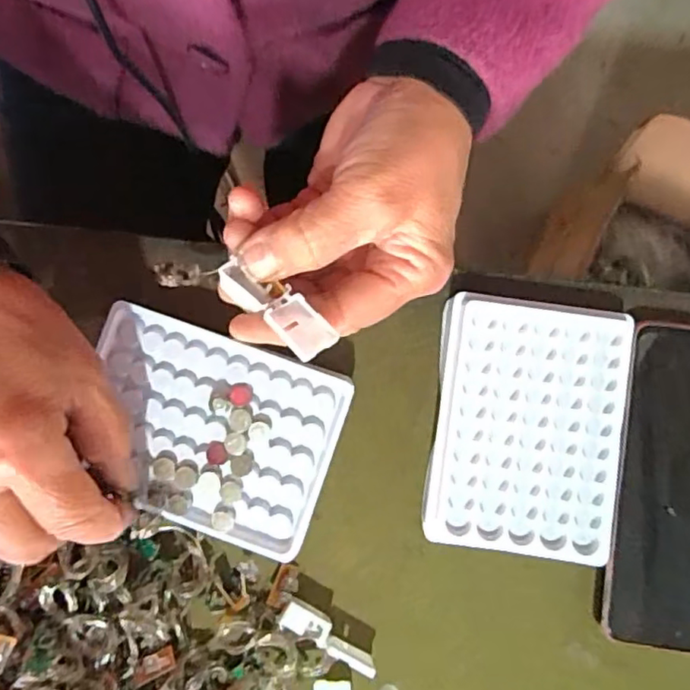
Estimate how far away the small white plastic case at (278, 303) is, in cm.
25.2
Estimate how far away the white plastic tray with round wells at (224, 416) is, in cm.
30.6
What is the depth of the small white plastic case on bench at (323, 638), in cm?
31.2
